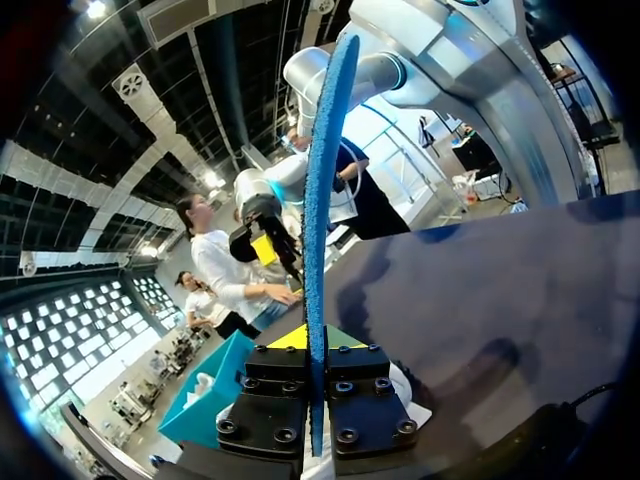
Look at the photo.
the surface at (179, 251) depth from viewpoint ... 6.955 metres
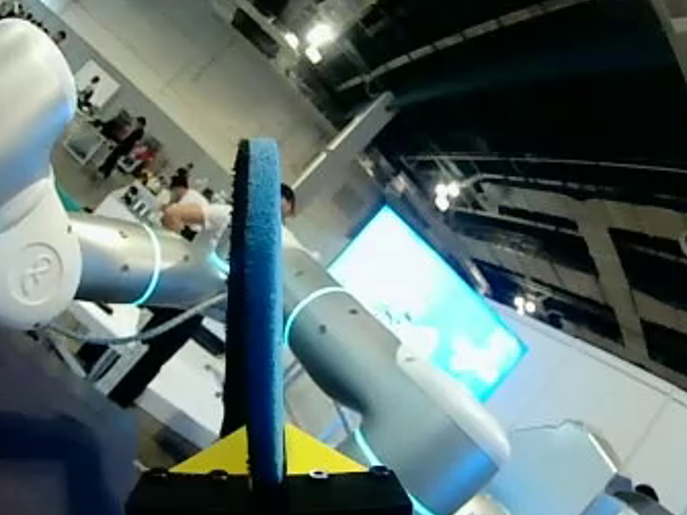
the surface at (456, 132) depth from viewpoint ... 6.977 metres
